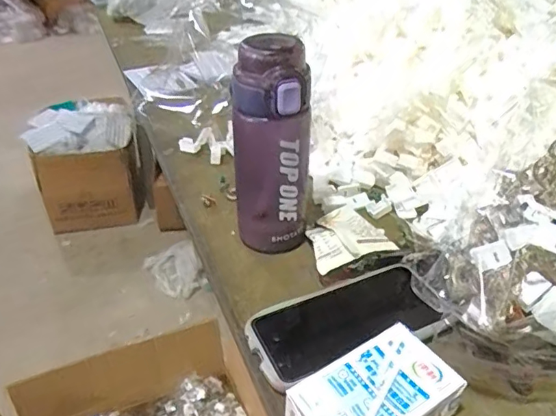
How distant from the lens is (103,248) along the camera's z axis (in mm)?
1533

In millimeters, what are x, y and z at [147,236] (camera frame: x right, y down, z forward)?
(-417, 91, 1590)

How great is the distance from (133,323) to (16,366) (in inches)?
11.63

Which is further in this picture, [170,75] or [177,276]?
[177,276]

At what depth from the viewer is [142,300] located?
1409 mm

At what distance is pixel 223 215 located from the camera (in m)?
0.566

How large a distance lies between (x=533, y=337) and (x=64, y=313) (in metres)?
1.274

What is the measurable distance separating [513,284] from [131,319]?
1.182m

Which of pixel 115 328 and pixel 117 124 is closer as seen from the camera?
pixel 115 328

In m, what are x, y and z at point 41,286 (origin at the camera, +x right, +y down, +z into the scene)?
(-0.693, 0.230, 1.458)

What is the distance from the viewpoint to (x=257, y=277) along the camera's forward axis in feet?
1.574

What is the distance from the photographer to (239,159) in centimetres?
48.4

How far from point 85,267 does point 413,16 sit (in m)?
1.186

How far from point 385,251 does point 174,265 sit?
1092 millimetres

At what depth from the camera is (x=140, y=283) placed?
4.744ft

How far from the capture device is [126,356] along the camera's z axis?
35.31 inches

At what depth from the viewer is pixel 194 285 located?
144.1cm

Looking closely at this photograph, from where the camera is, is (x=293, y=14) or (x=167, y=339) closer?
(x=293, y=14)

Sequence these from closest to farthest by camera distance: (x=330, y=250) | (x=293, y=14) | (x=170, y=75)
1. (x=330, y=250)
2. (x=293, y=14)
3. (x=170, y=75)

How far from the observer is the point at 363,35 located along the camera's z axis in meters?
0.720

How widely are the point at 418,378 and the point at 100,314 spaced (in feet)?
3.870

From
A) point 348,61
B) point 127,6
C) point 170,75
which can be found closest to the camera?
point 348,61

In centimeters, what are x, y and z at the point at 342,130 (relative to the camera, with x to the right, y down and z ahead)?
(8.6, -10.3, 66.1)
